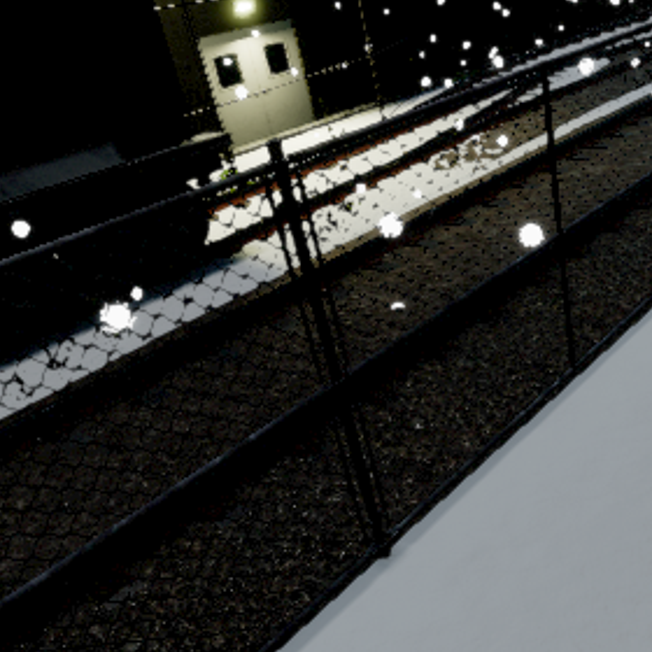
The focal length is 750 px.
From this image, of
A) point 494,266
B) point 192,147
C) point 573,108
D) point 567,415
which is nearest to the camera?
point 567,415

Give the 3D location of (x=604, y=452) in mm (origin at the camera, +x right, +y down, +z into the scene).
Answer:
(1680, 770, 4239)

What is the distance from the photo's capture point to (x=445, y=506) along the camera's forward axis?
165 inches

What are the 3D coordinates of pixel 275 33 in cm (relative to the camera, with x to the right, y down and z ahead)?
(-107, -712, 1956)

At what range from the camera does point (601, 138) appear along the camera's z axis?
11.2 metres

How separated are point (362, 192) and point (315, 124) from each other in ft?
31.1

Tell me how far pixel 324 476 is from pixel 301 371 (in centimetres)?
161

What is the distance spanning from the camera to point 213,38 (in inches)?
725

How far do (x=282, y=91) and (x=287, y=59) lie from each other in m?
0.82

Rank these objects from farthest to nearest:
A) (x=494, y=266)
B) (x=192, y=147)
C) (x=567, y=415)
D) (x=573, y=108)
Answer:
(x=573, y=108) > (x=192, y=147) > (x=494, y=266) > (x=567, y=415)

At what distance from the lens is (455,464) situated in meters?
4.50

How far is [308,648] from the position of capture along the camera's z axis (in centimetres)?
348

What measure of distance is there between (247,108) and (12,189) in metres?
12.3

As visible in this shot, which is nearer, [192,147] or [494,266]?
[494,266]

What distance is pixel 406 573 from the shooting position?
3.77 metres

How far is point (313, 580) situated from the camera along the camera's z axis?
3.85 meters

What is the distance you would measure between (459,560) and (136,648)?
5.43 ft

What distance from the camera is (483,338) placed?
578cm

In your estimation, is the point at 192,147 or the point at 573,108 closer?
the point at 192,147

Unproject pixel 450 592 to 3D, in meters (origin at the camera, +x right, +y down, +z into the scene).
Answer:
(0.63, 1.33, 3.55)

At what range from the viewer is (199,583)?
397 centimetres

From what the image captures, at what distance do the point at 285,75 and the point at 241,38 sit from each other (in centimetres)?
148
